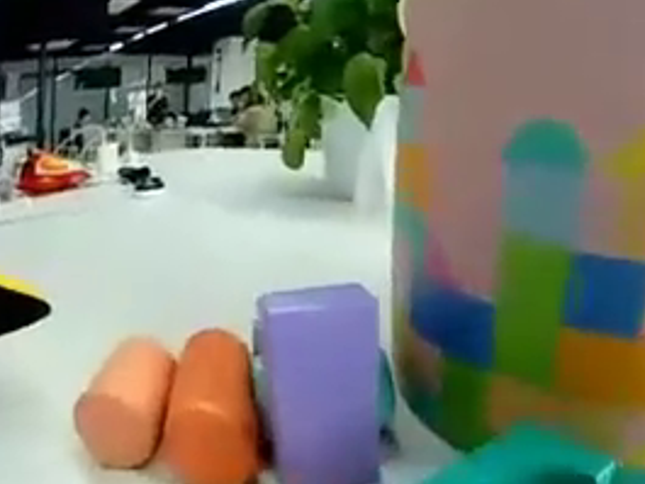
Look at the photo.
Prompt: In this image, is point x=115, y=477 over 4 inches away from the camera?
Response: Yes

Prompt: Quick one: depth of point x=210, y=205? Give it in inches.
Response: 24.0 inches

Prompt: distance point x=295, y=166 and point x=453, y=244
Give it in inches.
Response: 22.0 inches

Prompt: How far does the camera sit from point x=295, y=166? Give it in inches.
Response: 27.1 inches

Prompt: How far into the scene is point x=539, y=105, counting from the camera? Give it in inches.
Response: 4.5 inches

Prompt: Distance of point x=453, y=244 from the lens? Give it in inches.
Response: 5.7 inches

